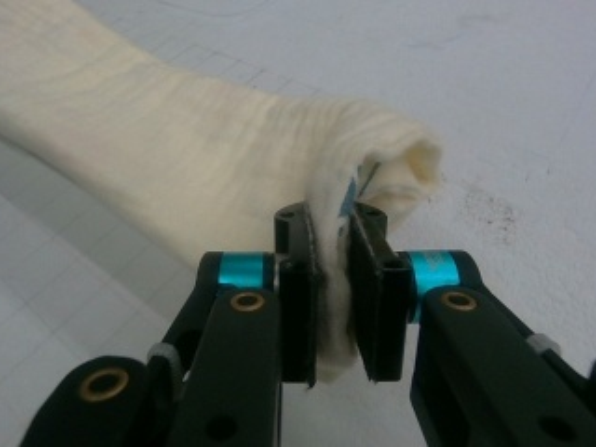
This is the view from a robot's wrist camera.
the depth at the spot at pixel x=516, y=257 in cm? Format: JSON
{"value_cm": 15.0}
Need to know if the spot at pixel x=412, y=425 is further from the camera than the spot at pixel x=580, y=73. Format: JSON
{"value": false}
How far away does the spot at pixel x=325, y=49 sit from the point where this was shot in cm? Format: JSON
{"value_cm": 24.3}
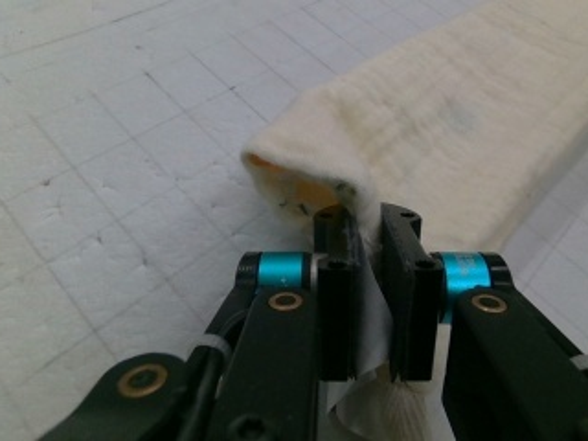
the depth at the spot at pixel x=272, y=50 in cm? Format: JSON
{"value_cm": 16.5}
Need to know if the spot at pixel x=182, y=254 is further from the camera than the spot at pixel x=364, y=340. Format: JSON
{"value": true}
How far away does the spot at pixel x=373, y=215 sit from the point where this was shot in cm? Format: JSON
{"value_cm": 9.2}
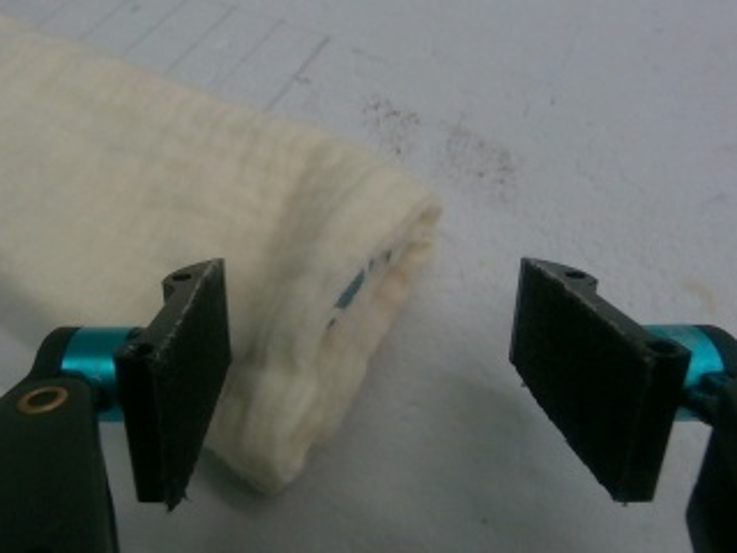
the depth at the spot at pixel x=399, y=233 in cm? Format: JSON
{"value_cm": 10.7}
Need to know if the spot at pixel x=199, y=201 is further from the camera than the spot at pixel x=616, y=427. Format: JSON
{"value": true}
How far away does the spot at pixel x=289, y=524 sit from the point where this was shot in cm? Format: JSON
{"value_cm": 9.5}
